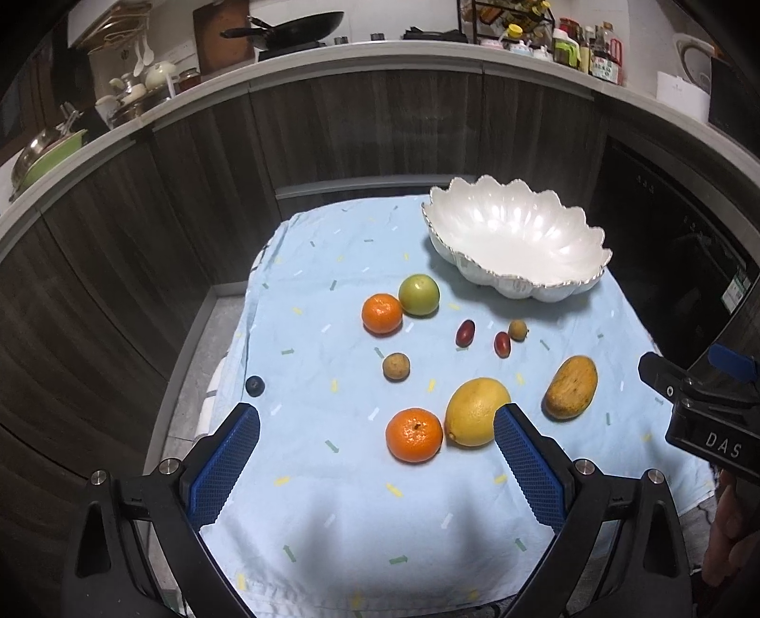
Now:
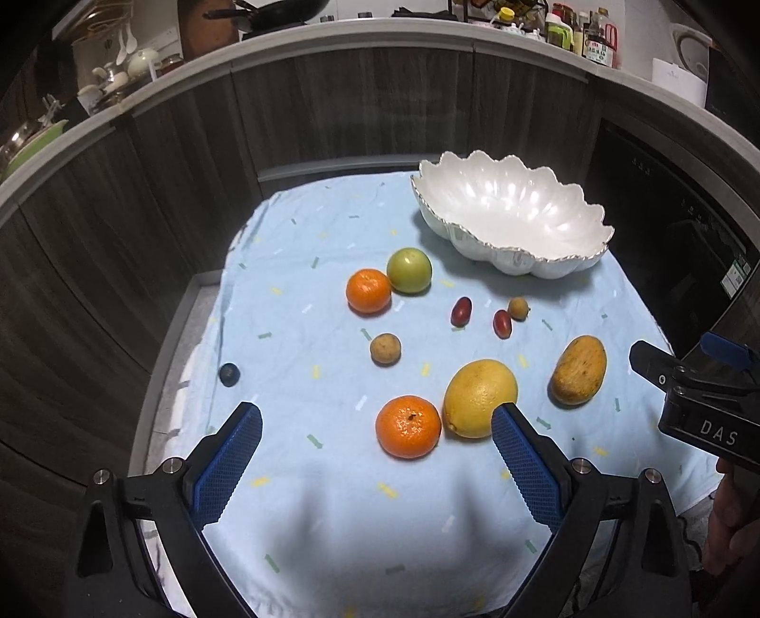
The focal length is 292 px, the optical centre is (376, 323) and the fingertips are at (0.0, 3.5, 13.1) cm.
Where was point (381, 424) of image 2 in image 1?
[390, 432]
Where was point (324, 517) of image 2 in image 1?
[337, 513]
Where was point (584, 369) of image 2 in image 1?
[575, 386]
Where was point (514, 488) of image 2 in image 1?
[509, 491]
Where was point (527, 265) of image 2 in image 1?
[526, 290]
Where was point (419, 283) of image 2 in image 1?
[428, 307]
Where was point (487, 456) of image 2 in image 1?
[482, 462]
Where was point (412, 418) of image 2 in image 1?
[417, 427]
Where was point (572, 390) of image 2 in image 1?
[562, 405]
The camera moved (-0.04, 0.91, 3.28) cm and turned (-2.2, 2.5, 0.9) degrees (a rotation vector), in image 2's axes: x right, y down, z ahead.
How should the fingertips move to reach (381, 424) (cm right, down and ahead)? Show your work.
In image 1: (390, 432)
Lens distortion: small
With the camera's turn undone = (390, 432) rotated by (2.2, -2.5, -0.9) degrees = (379, 419)
Disparity in y = 419 - 424 = -5 px, too small to triangulate
Depth ≈ 19.3 cm
Right of the camera ≈ 0.4 cm
Down from the camera ≈ 6.9 cm
From the fingertips = (right, down, depth) - fingertips = (0.4, 6.9, 19.3) - (0.0, 3.5, 13.1) = (0.4, 3.4, 6.2) cm
Between the fingers? no
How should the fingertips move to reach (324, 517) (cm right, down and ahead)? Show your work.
In image 1: (337, 513)
Lens distortion: large, but it mostly cancels out here
With the camera's turn undone = (337, 513) rotated by (2.2, -2.5, -0.9) degrees = (328, 499)
Disparity in y = 499 - 517 = -18 px
Pixels from centre = 499 - 323 = 176 px
Depth = (focal length × move down - pixels from centre × move ahead) / disparity = (292 × 0.91 - 176 × 3.28) / (-18) = (265.72 - 577.28) / (-18) = -311.56 / (-18) = 17.3 cm
Right of the camera ≈ -3.7 cm
Down from the camera ≈ 13.8 cm
From the fingertips = (right, down, depth) - fingertips = (-3.7, 13.8, 17.3) - (0.0, 3.5, 13.1) = (-3.7, 10.3, 4.2) cm
Between the fingers? no
